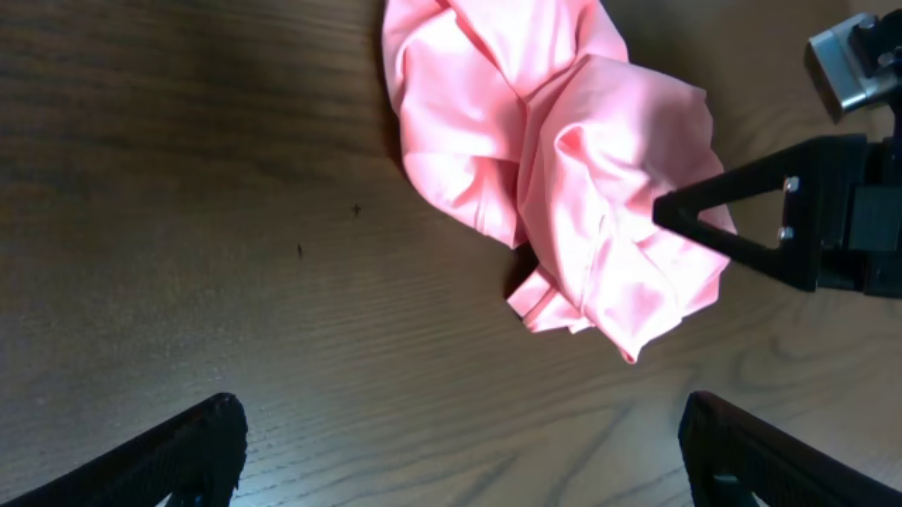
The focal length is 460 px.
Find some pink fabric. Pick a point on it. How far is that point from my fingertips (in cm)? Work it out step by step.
Where the fingertips would meet: at (450, 415), depth ≈ 9.5 cm
Pink fabric: at (553, 134), depth ≈ 24.4 cm
Ahead = object depth - fingertip depth = 24.4 - 9.5 = 14.9 cm
Right of the fingertips ≈ 5.3 cm
Down from the fingertips ≈ -9.7 cm
Straight-line distance = √(ahead² + right² + down²) = √(14.9² + 5.3² + (-9.7)²) = 18.6 cm
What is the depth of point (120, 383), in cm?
19.1
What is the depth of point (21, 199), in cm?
18.2
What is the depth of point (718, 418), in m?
0.079
